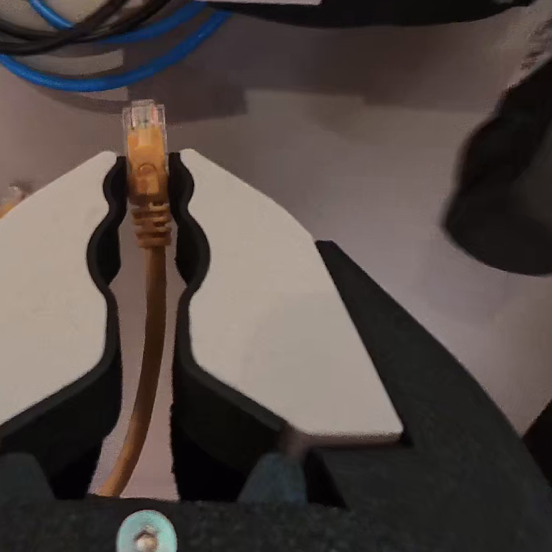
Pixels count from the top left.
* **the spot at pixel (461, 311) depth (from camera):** 9.9 inches
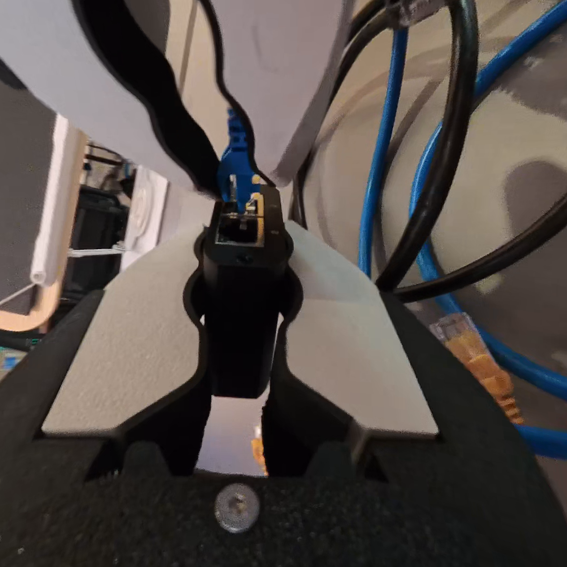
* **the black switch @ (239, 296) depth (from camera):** 3.7 inches
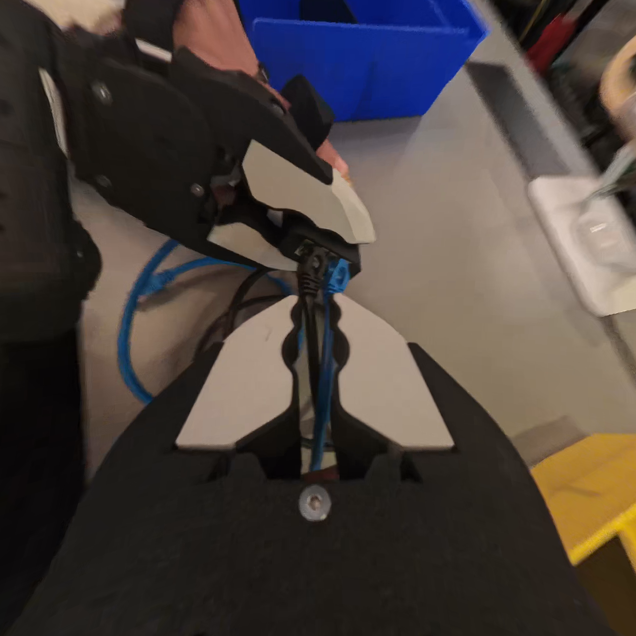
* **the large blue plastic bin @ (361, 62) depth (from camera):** 11.0 inches
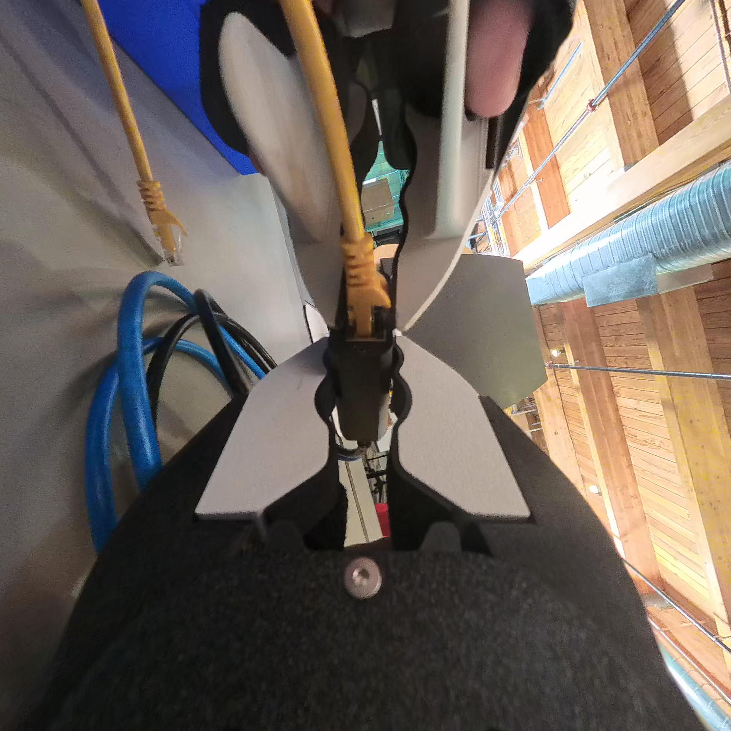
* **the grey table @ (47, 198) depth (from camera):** 4.5 inches
